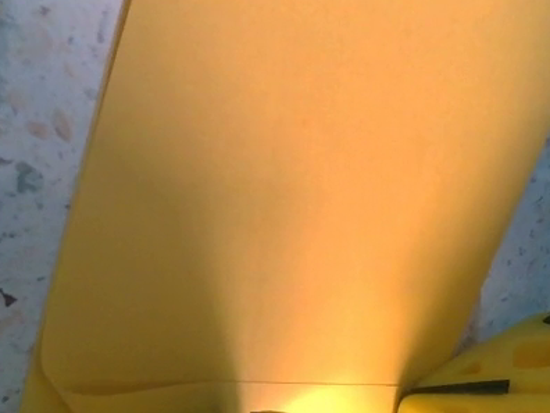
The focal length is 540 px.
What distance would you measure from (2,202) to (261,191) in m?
0.04

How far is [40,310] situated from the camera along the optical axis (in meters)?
0.07

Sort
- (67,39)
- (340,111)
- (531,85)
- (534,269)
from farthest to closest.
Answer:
1. (534,269)
2. (531,85)
3. (340,111)
4. (67,39)

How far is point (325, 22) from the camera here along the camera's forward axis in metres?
0.08

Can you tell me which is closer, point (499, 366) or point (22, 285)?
point (22, 285)

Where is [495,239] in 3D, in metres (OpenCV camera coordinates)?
(0.049, 0.008, 0.125)

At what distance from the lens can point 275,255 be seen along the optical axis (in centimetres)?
8.7

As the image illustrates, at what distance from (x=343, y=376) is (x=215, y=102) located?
61 millimetres

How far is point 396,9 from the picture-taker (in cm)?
8.9

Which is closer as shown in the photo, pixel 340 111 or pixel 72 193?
pixel 72 193

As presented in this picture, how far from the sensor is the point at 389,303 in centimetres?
10.8

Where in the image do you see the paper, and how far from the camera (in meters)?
[336, 155], 0.089 meters

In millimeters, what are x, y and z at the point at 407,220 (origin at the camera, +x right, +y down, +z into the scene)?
(25, 3, 104)

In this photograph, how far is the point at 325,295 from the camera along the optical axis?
9.7 centimetres

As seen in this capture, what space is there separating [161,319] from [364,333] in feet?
0.15

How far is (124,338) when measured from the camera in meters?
0.07

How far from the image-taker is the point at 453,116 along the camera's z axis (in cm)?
10.4

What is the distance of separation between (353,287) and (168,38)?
0.184 feet
